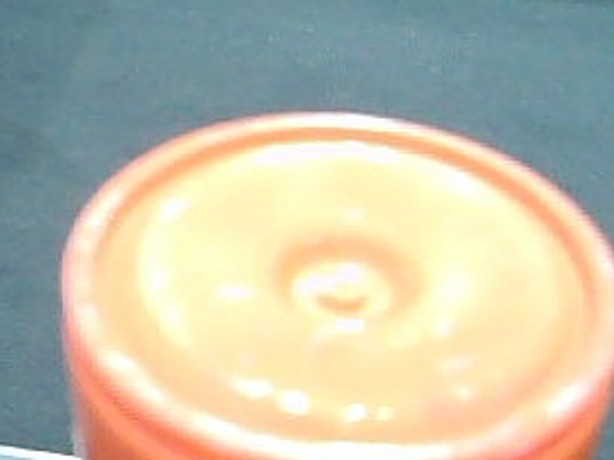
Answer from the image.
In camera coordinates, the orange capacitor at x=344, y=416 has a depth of 2.9 in.
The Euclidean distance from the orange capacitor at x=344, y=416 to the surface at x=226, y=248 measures 0.8 in.
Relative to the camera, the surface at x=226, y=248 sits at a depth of 3.5 in.
